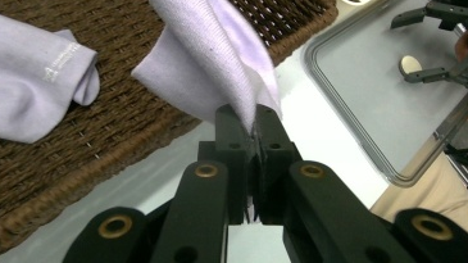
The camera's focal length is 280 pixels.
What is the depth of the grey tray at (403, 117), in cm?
36.7
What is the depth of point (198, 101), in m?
0.128
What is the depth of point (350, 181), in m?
0.301
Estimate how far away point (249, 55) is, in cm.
13.5
